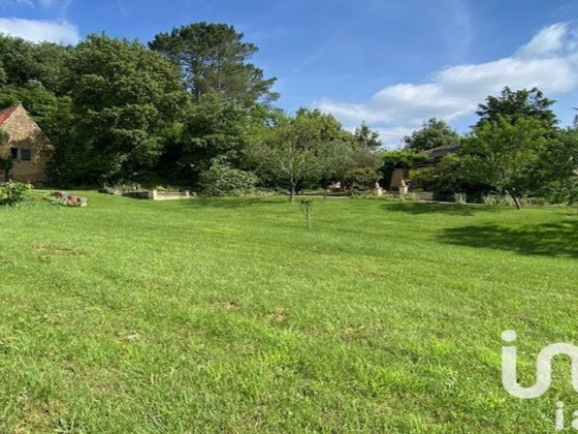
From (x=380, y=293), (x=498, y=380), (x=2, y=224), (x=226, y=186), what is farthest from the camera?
(x=226, y=186)

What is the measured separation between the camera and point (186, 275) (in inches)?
238

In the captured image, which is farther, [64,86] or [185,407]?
[64,86]

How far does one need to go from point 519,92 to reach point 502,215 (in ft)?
84.0

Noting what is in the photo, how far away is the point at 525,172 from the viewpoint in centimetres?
1722

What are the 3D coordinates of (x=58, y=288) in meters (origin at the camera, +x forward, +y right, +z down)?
(4.99, -2.65, 0.83)

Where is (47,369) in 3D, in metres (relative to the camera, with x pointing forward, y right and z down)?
(2.95, -1.64, 1.04)

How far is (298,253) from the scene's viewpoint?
8.83m

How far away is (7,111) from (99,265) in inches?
1143

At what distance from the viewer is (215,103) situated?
1148 inches

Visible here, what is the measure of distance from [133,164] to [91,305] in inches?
1015

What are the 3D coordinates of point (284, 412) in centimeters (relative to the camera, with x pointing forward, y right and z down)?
(263, -3, 114)

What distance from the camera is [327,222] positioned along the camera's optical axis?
17.6 m

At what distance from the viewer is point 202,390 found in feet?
9.27

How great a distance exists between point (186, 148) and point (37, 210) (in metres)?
14.9

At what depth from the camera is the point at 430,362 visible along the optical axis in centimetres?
348

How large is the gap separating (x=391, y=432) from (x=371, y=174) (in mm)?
29743

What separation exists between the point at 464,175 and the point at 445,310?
20.1m

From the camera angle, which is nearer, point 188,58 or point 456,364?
point 456,364

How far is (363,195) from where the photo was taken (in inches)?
1102

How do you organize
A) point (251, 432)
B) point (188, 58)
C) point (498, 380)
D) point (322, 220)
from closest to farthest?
point (251, 432) → point (498, 380) → point (322, 220) → point (188, 58)

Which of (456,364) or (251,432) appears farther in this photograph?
(456,364)

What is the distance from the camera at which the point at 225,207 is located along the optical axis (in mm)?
21718
